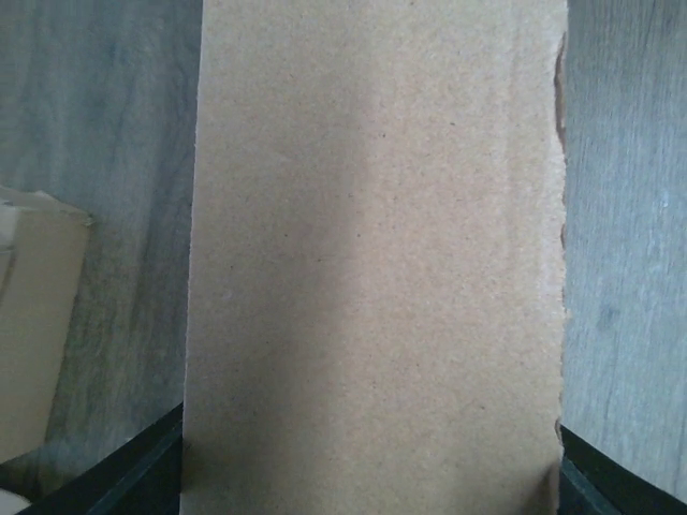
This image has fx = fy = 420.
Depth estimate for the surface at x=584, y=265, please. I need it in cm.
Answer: 25.2 cm
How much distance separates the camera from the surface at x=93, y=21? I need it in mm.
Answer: 328 mm
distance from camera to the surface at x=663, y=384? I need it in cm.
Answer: 24.1 cm
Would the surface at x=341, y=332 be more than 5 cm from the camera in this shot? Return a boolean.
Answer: True
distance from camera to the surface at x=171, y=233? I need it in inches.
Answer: 12.1 in
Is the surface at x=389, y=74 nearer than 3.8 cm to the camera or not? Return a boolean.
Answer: False
